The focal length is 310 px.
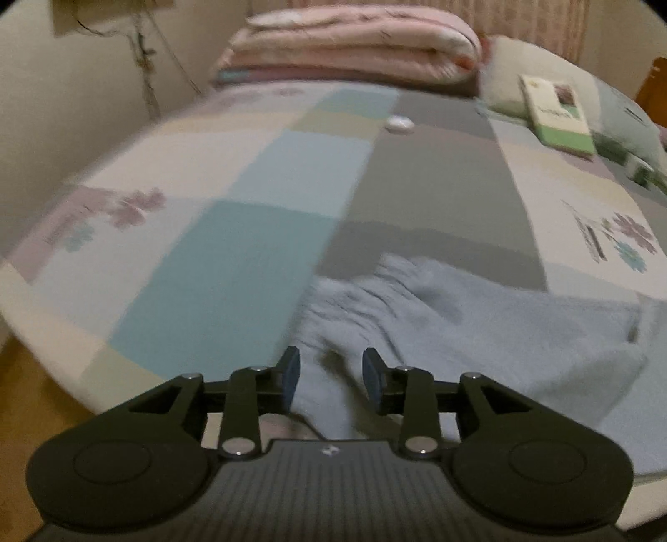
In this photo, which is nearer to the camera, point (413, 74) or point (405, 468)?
point (405, 468)

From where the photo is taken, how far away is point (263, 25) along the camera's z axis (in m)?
0.761

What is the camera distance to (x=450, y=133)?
0.531m

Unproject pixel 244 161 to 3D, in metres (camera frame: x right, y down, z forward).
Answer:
(-0.136, -0.191, 0.458)

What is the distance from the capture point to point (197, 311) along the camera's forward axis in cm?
26.6

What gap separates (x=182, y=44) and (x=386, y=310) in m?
1.856

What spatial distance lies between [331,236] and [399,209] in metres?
0.093

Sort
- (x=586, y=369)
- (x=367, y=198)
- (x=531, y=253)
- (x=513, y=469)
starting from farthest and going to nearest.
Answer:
(x=367, y=198)
(x=531, y=253)
(x=586, y=369)
(x=513, y=469)

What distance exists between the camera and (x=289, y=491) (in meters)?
0.046

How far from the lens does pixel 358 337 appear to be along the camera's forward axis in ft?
0.748

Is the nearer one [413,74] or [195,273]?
[195,273]

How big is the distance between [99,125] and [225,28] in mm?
1141

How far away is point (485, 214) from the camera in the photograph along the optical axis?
0.346m

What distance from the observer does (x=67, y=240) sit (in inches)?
14.22

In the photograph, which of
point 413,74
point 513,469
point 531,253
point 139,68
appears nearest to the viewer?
point 513,469

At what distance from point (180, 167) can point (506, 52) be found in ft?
3.103

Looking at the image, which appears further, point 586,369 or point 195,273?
point 195,273

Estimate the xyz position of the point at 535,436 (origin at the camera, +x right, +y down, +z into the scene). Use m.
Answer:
(0.047, 0.035, 0.052)

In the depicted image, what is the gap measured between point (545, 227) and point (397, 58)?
28.19 inches

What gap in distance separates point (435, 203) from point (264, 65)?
929 millimetres

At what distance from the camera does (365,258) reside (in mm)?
301

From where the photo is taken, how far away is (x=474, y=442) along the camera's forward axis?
0.182 feet

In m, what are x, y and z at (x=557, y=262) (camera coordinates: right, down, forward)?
(0.263, -0.021, 0.287)
